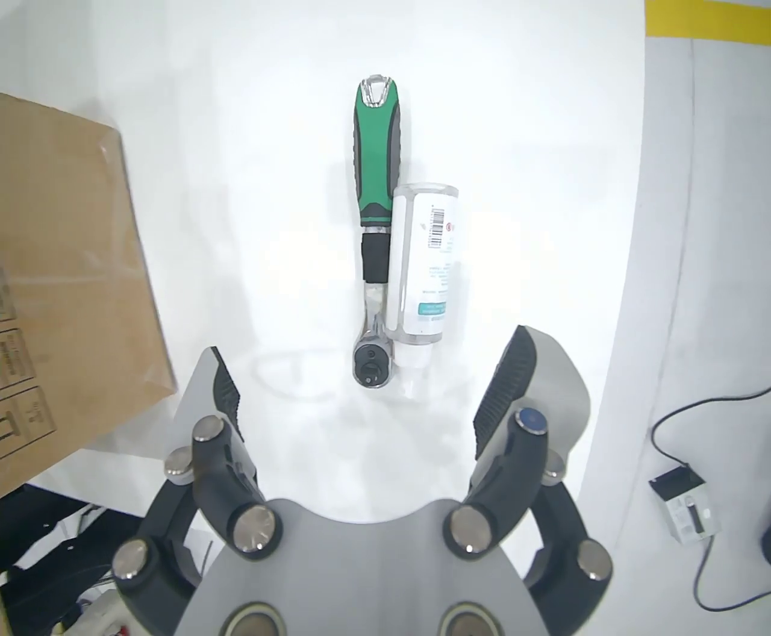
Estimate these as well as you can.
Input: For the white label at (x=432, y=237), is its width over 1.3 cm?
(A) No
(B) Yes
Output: (B)
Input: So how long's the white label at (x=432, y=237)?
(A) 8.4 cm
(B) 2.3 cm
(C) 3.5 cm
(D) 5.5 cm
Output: (A)
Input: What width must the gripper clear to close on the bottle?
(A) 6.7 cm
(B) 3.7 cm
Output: (B)
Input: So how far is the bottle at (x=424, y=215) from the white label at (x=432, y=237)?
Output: 1.3 cm
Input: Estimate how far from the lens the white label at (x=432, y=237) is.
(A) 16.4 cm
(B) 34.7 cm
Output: (A)
